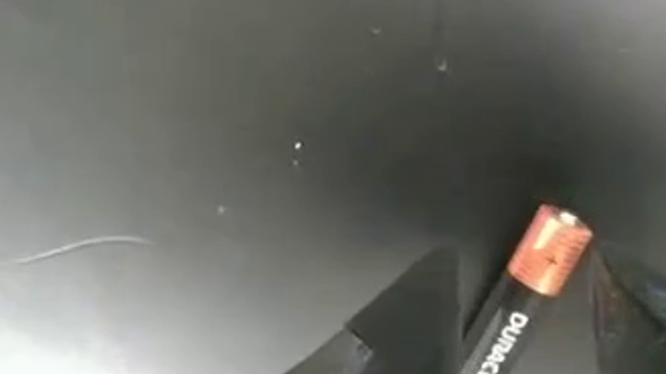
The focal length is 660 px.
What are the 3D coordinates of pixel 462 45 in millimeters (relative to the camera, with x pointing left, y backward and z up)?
(-25, -120, 27)

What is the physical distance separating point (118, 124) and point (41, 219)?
0.094 ft

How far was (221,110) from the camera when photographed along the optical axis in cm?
13.5

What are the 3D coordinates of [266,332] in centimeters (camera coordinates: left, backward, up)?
(1.4, -14.7, -3.2)

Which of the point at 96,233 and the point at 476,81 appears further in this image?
the point at 96,233

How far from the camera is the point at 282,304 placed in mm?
145

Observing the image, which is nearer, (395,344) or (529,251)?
(395,344)

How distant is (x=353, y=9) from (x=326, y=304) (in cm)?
6.2

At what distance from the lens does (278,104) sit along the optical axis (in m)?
0.132

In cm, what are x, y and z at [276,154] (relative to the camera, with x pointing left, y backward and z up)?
(1.1, -13.6, 0.7)

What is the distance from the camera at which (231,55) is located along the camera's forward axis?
0.432 ft

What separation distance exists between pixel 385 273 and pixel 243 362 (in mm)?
39

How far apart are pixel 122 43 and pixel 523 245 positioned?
0.287ft

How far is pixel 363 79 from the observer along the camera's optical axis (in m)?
0.127

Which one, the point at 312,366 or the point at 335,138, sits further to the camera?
the point at 335,138

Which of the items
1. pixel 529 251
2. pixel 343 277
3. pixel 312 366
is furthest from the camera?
pixel 343 277

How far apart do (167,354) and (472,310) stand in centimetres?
7.0

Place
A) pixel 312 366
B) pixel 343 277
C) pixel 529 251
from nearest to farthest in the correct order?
pixel 312 366 → pixel 529 251 → pixel 343 277

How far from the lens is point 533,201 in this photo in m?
0.125

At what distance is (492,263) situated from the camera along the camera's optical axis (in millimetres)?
129

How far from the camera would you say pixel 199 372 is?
15.4cm

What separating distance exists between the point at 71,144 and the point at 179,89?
0.026 metres

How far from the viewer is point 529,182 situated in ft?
0.408
